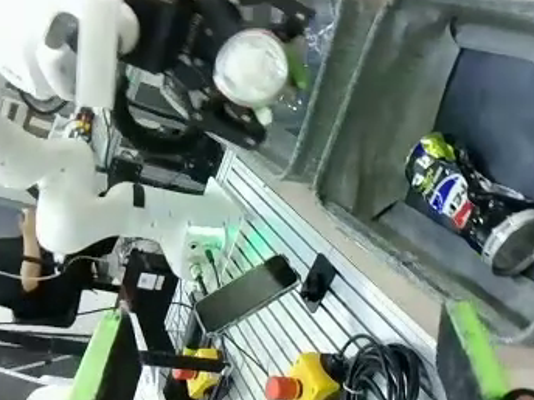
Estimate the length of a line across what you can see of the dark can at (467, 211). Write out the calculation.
Physical size ~ 5.0 cm
Opposite edges: (451, 230), (494, 181)
Apparent size = sqrt((494 - 451)**2 + (230 - 181)**2) = 65 px
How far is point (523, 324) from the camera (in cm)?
36.1
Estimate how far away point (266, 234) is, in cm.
105.2
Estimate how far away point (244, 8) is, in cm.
41.2
